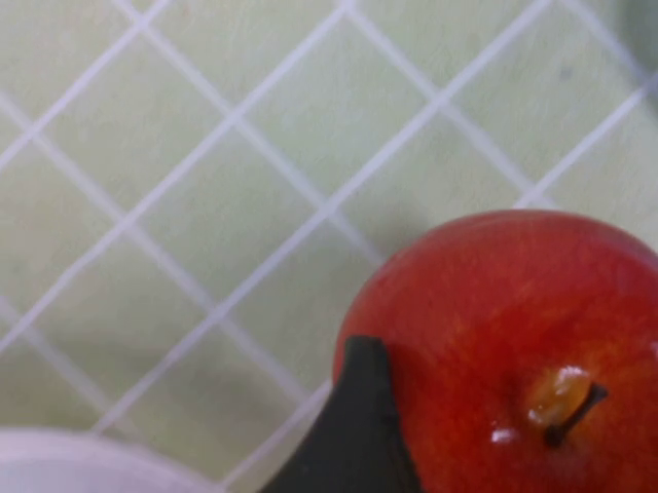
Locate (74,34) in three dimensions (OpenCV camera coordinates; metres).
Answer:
(-0.085, -0.075, 0.211)

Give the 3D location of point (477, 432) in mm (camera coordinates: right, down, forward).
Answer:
(25, 29, 102)

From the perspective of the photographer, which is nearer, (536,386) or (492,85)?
(536,386)

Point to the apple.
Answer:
(514,307)

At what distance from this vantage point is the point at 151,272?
0.693 feet

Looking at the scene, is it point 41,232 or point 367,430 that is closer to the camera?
point 367,430

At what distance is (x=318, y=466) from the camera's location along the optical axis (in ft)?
0.221

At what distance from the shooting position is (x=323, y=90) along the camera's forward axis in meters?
0.204

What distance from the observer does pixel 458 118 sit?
7.85 inches

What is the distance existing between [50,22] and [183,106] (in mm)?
54

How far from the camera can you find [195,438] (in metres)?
0.209

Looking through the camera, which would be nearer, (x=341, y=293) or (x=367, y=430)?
(x=367, y=430)

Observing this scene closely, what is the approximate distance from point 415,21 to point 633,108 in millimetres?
73

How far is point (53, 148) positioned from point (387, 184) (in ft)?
0.374

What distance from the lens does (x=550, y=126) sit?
0.642ft

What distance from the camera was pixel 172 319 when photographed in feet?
0.688

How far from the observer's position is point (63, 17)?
0.212 metres

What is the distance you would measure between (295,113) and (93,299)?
93mm
